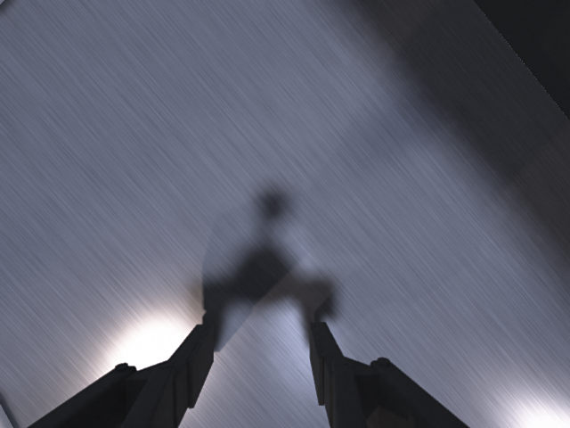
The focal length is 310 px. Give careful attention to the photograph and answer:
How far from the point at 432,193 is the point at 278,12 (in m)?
0.122

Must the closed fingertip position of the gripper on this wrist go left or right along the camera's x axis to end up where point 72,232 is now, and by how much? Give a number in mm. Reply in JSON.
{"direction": "left", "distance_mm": 96}

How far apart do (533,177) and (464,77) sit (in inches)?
2.55

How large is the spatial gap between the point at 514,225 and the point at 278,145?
0.132 meters

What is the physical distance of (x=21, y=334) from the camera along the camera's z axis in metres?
0.159

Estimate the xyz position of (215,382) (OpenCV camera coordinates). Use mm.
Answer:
(-36, 87, 163)

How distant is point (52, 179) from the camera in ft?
0.517

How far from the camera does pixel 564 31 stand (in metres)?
0.360

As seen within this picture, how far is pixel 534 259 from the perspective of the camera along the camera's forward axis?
0.168 meters

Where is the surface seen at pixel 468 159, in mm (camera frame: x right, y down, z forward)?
(97, -29, 165)

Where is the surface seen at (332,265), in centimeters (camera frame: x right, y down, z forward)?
(2.5, 2.7, 16.4)

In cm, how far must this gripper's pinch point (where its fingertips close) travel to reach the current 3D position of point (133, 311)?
6.8

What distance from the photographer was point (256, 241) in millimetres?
162

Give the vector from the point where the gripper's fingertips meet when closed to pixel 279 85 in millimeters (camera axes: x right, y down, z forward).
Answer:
(9, -130, 2)

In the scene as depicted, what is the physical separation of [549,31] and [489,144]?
342 mm

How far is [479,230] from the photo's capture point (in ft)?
0.547

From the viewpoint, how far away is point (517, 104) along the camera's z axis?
0.166 m

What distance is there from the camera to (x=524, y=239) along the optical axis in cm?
16.8

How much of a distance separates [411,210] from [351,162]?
40mm

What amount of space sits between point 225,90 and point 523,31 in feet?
1.444

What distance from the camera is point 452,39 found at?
164 mm
